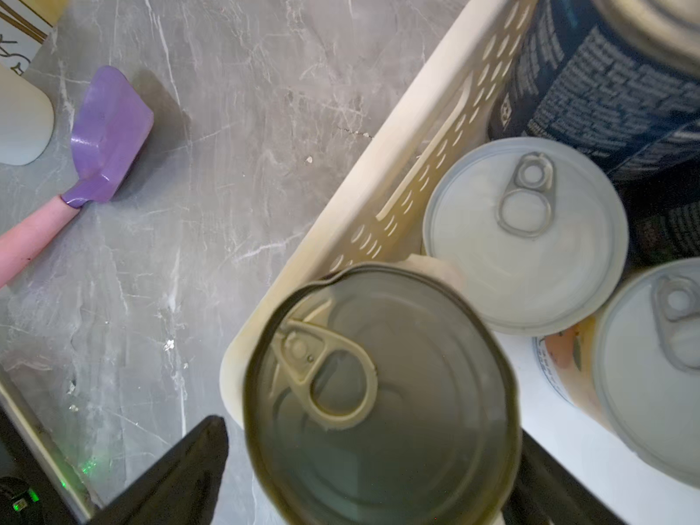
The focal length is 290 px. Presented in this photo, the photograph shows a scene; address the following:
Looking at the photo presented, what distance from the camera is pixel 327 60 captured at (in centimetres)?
21.3

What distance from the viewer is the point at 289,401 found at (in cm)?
8.3

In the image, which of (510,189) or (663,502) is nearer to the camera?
(510,189)

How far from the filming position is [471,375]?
0.07m

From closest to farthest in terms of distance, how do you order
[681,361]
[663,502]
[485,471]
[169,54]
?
[485,471] < [681,361] < [663,502] < [169,54]

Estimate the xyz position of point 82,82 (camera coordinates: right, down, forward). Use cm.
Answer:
(-23.5, -14.8, 26.3)

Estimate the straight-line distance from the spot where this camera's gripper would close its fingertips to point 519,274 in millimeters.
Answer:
85

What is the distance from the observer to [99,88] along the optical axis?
0.23 meters

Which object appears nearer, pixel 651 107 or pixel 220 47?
pixel 651 107

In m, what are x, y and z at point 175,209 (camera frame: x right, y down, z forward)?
(-0.136, -0.038, 0.231)

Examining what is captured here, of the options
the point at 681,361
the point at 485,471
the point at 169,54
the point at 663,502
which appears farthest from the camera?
the point at 169,54

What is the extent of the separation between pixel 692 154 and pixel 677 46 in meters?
0.05

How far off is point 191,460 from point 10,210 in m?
0.33

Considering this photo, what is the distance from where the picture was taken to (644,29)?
0.238 ft

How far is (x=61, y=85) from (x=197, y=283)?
0.728ft

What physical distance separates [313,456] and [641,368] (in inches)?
4.79

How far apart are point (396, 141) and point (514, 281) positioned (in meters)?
0.07

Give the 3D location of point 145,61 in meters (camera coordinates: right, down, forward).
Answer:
(-0.170, -0.156, 0.249)

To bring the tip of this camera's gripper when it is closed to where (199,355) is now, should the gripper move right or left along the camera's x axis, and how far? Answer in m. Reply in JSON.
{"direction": "left", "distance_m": 0.112}

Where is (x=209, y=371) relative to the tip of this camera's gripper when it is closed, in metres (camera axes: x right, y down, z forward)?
(-0.103, 0.023, 0.119)

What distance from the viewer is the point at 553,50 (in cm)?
9.5

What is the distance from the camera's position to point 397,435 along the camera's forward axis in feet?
0.25

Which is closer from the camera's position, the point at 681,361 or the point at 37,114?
the point at 681,361

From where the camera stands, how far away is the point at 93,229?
24.7 centimetres

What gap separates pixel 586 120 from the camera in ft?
0.34

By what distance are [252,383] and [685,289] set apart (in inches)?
6.07

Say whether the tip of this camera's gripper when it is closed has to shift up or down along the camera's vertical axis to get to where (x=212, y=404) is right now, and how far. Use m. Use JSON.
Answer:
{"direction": "down", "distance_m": 0.043}
